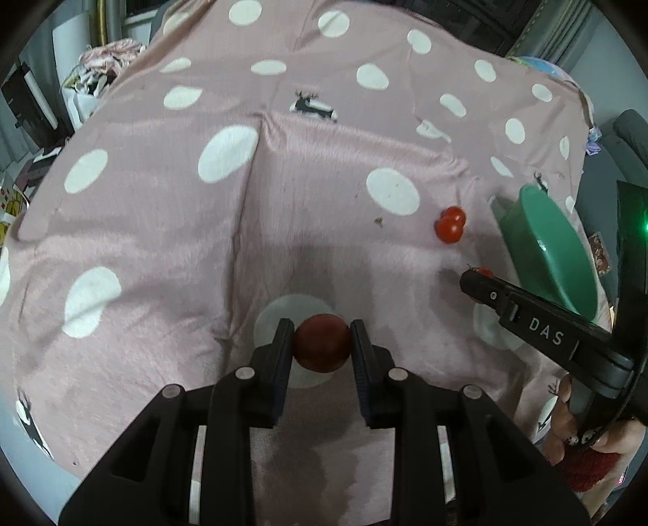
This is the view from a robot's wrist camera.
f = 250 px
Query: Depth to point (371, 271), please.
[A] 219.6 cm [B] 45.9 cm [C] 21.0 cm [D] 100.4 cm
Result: [C]
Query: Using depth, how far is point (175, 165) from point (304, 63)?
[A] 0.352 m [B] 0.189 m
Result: [A]
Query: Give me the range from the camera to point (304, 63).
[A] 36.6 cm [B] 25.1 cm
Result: [A]
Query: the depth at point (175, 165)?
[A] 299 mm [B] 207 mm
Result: [B]
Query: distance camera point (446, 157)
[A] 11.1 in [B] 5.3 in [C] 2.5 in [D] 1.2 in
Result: [A]
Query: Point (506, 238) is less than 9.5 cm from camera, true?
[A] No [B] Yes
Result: [A]
